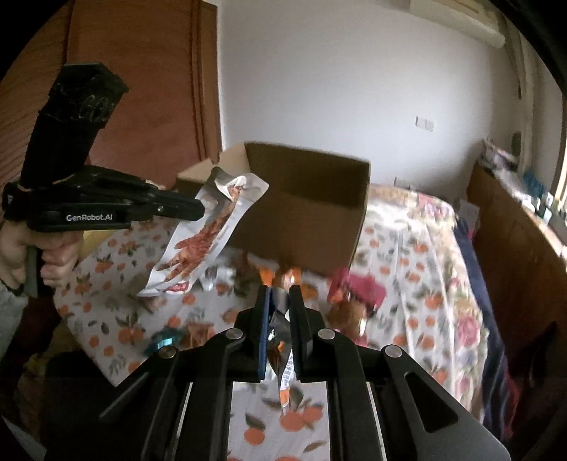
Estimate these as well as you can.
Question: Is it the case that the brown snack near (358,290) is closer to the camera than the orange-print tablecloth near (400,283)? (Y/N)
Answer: Y

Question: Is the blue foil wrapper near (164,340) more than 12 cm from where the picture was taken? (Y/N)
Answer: Y

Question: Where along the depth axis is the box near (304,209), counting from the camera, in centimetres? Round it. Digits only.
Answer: 27

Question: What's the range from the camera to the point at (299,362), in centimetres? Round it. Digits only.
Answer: 7

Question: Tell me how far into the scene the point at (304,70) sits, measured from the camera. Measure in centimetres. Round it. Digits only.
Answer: 148

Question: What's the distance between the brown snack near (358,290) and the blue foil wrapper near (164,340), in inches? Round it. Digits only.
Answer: 10

